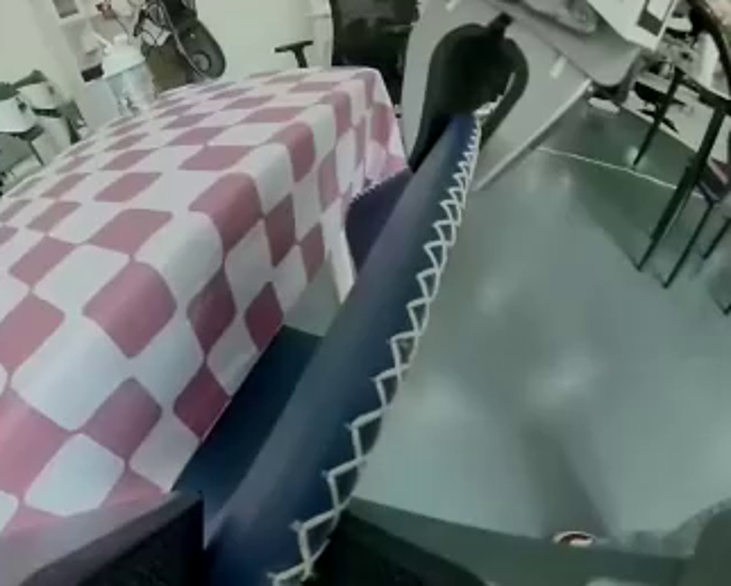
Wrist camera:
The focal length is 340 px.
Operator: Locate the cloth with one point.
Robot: (78, 321)
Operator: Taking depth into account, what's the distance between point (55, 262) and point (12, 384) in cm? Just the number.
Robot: 15
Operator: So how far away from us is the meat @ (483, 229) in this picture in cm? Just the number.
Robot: Not in view.
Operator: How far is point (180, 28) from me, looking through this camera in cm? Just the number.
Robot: 190
